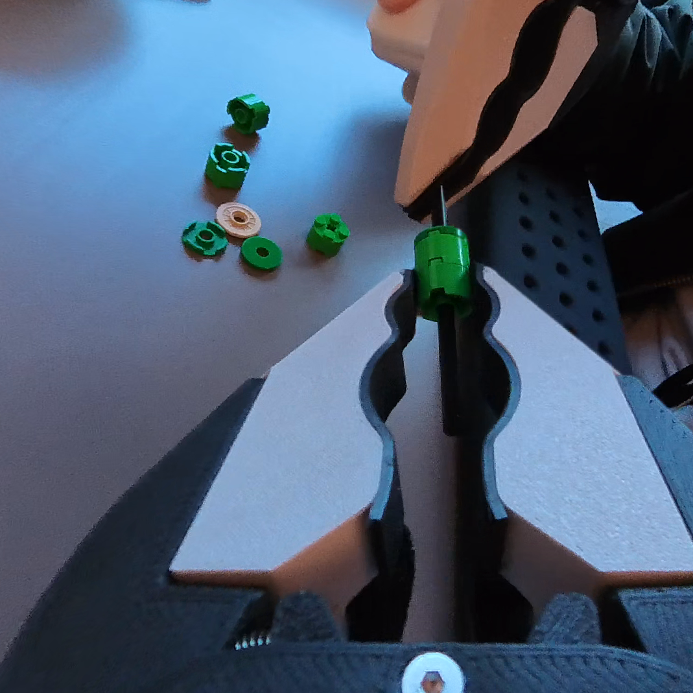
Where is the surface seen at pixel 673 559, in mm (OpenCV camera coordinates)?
(41, 26, 59)

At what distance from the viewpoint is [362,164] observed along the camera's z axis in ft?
0.909

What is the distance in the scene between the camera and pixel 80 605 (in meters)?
0.070

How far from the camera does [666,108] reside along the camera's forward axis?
325mm

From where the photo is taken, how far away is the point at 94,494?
0.523 ft

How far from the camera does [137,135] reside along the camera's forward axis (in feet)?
0.751

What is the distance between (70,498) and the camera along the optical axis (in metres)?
0.157

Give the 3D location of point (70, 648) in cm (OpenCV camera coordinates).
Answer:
(-2.8, 3.2, 6.6)

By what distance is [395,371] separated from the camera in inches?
4.25

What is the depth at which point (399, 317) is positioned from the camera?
12.0 centimetres

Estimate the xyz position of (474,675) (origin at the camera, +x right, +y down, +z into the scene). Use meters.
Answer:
(0.013, 0.032, 0.051)

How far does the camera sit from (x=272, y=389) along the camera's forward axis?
3.85 inches
